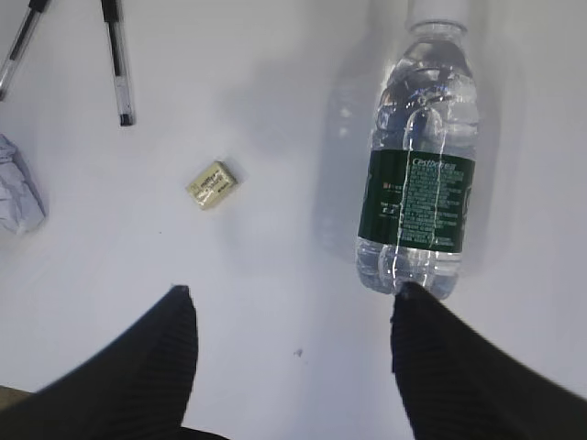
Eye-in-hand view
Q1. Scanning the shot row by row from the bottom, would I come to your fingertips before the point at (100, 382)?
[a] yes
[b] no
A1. [b]

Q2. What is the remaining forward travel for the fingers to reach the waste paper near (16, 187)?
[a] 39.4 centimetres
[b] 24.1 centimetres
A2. [b]

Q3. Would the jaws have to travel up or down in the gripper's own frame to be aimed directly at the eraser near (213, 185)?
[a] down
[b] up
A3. [a]

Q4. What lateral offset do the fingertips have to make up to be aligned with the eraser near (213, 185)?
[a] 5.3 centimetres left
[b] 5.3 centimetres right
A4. [a]

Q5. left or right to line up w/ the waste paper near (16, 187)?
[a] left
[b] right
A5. [a]

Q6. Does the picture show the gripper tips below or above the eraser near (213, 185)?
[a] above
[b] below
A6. [b]

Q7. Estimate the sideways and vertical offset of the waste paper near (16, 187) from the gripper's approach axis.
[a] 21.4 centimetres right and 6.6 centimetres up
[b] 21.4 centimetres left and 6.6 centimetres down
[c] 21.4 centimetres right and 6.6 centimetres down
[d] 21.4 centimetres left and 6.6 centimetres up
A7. [b]

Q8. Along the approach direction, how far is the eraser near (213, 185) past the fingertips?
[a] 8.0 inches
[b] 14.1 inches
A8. [a]

